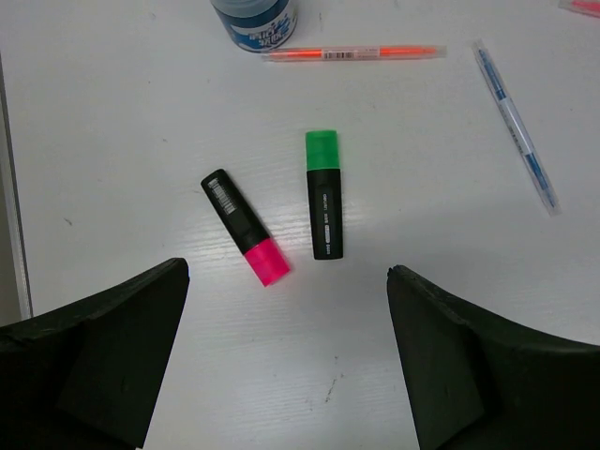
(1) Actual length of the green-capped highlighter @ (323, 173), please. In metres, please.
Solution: That's around 0.104m.
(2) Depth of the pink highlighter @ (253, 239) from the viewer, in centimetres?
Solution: 30.0cm from the camera.
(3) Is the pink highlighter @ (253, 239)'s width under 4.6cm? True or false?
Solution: True
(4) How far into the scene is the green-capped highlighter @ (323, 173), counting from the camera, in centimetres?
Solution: About 29.4cm from the camera.
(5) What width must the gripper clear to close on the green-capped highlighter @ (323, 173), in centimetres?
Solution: I'd put it at 2.6cm.
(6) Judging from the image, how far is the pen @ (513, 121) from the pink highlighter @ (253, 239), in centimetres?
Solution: That's roughly 22.8cm.
